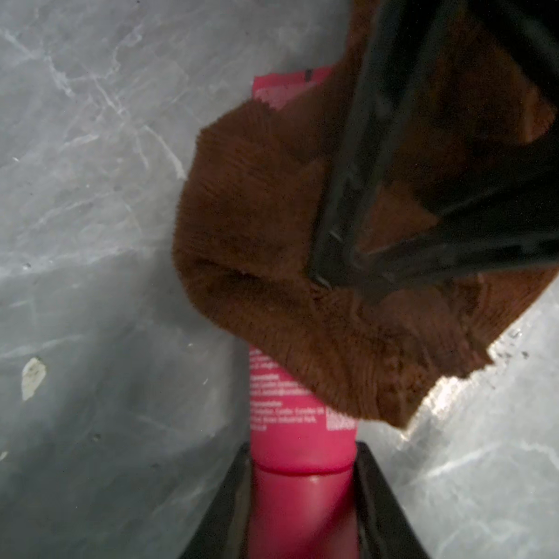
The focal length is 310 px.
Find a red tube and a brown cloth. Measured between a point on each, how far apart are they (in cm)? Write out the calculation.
Red tube: pixel (301, 435), depth ~ 8.6 cm
Brown cloth: pixel (369, 354), depth ~ 9.5 cm
Gap in the image plane ~ 2.8 cm
Depth gap = 9.5 - 8.6 = 0.9 cm
Straight-line distance = sqrt(gap in the image plane**2 + depth gap**2) = sqrt(2.8**2 + 0.9**2) = 2.9 cm
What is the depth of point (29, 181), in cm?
12.3
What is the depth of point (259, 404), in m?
0.091
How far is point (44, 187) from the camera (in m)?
0.122
